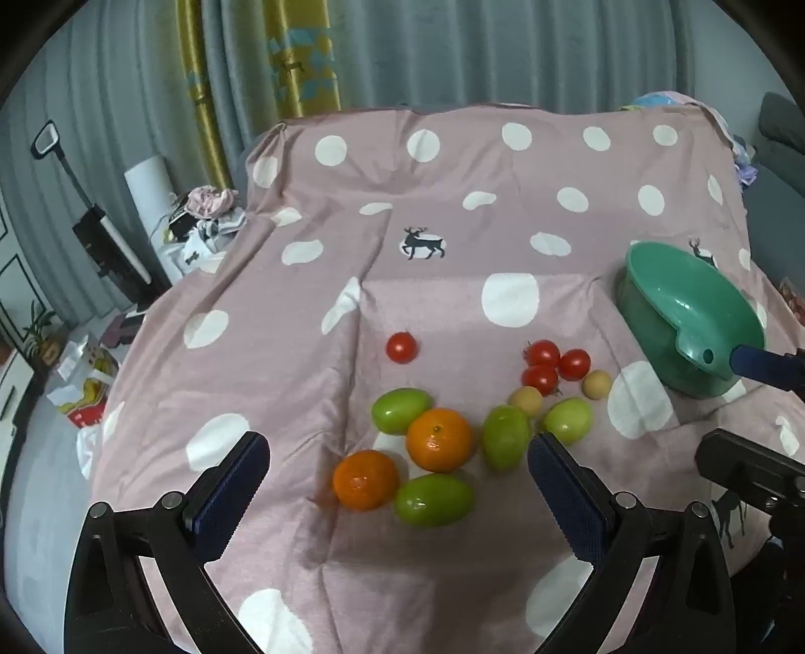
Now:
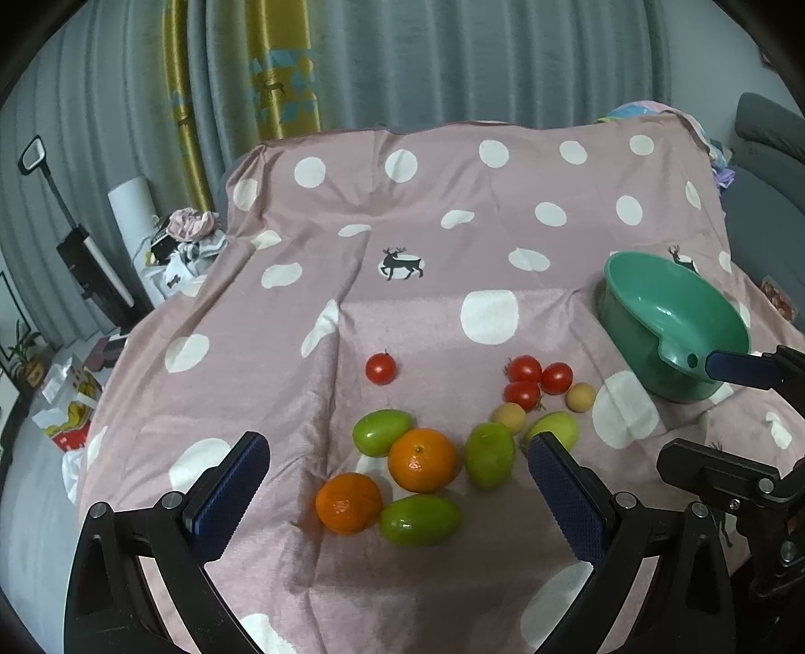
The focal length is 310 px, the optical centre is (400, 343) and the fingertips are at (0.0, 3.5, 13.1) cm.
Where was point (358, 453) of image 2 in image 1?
[376, 430]
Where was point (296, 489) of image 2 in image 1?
[313, 465]
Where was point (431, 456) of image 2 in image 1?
[448, 436]
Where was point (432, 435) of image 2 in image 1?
[450, 415]
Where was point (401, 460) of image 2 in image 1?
[418, 439]
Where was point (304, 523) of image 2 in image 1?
[321, 499]
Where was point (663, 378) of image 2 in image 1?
[679, 371]
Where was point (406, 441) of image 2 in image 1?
[424, 420]
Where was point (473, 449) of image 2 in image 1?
[490, 431]
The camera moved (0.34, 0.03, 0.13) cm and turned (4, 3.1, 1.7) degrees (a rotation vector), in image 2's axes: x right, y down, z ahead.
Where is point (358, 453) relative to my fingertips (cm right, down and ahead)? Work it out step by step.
Match in image 1: (376, 430)
Lens distortion: small
Without the rotation = (376, 430) rotated by (-4, -3.1, -1.7) degrees = (361, 455)
Parallax in x = 361 - 358 = 3 px, too small to triangulate
Depth by eye: about 22.9 cm
Right of the camera: about -3.2 cm
Down from the camera: about 8.5 cm
Offset = (right, down, depth) - fingertips = (-3.2, 8.5, 22.9) - (0.0, 3.5, 13.1) = (-3.2, 5.0, 9.8) cm
Is that point where the fingertips would close? no
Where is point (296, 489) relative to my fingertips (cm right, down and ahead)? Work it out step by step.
Match in image 1: (313, 465)
Lens distortion: too large to triangulate
Depth by eye: about 17.9 cm
Right of the camera: about -6.8 cm
Down from the camera: about 9.5 cm
Offset = (right, down, depth) - fingertips = (-6.8, 9.5, 17.9) - (0.0, 3.5, 13.1) = (-6.8, 6.0, 4.8) cm
Is that point where the fingertips would close? no
